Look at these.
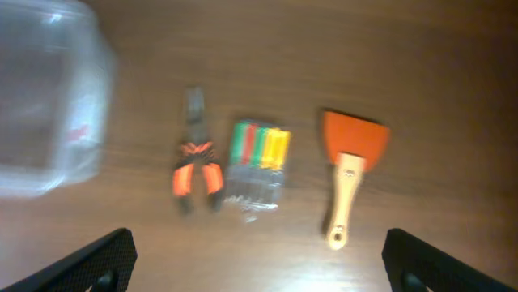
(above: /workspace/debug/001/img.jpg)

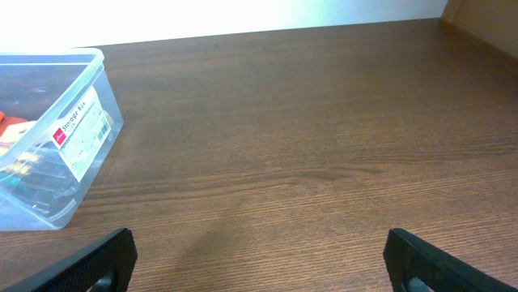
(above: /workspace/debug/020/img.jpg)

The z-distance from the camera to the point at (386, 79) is 433 mm.
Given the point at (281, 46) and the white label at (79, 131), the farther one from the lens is the point at (281, 46).
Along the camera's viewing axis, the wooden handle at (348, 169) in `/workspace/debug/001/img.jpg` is 362 mm out.
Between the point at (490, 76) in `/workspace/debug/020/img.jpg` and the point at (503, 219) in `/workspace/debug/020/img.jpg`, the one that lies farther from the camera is the point at (490, 76) in `/workspace/debug/020/img.jpg`.
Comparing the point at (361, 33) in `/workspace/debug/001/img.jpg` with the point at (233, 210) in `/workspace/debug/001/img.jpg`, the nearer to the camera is the point at (233, 210) in `/workspace/debug/001/img.jpg`.
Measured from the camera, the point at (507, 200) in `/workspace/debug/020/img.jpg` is 264 mm away.
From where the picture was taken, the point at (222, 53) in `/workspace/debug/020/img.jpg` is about 507 mm away.
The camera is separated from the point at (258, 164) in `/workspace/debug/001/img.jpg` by 355 mm.
